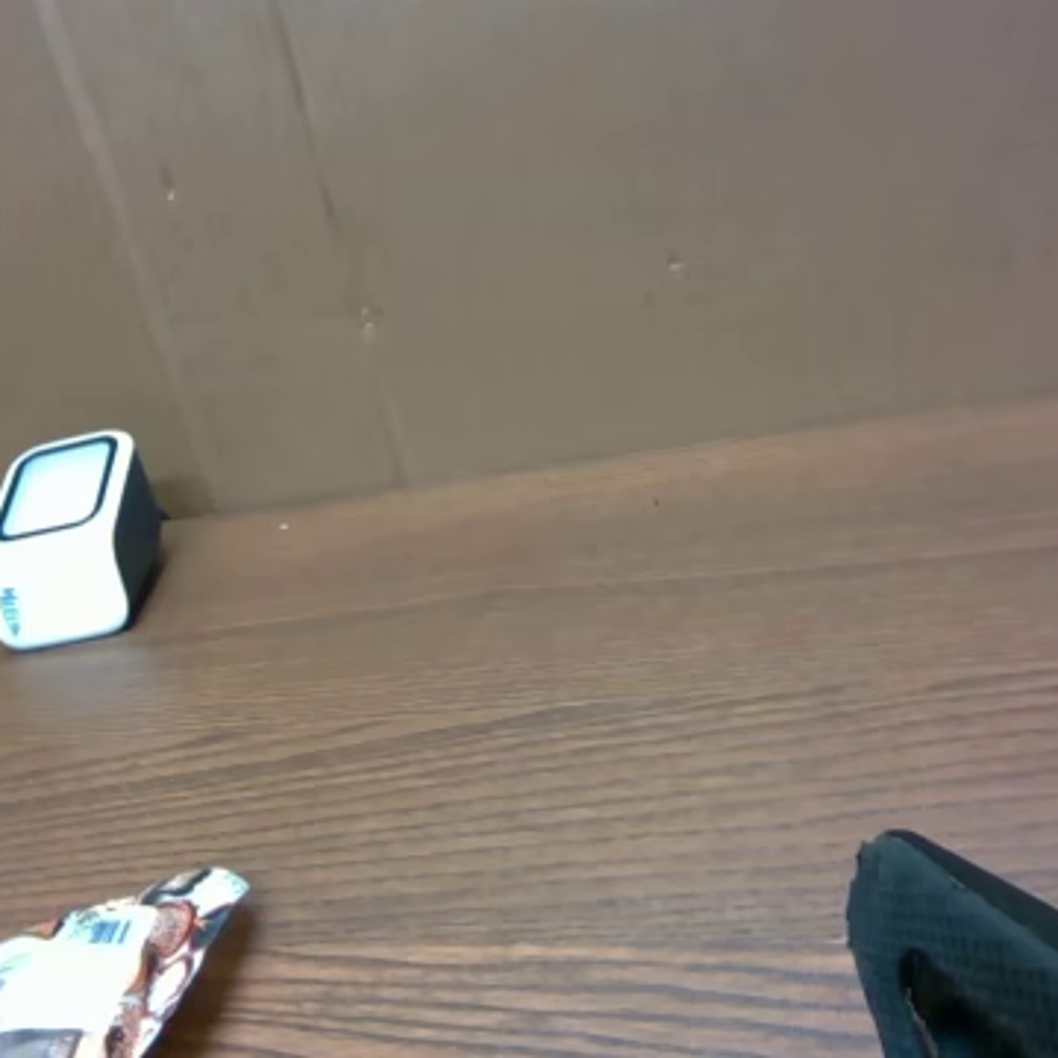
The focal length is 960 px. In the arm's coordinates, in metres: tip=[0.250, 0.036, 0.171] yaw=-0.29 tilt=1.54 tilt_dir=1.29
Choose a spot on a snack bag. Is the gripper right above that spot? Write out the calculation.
Snack bag: at (72, 988)
Spot straight below the gripper: below the image
Offset right in the image ≈ -0.140 m
Offset up in the image ≈ 0.126 m
Image right, in the arm's axes = (cos(yaw), sin(yaw)) = (cos(-0.29), sin(-0.29)) = (0.958, -0.286)
Image up, in the arm's axes = (-sin(yaw), cos(yaw)) = (0.286, 0.958)
Move = offset right × image right + offset up × image up = -0.140 × (0.958, -0.286) + 0.126 × (0.286, 0.958) = (-0.098, 0.161) m
Goal = tip + move = (0.250, 0.036) + (-0.098, 0.161) = (0.152, 0.197) m
Distance to move = √((-0.098)² + 0.161²) = 0.188 m
Lined up (within 0.02 m)? 0.188 ≥ 0.02, so no
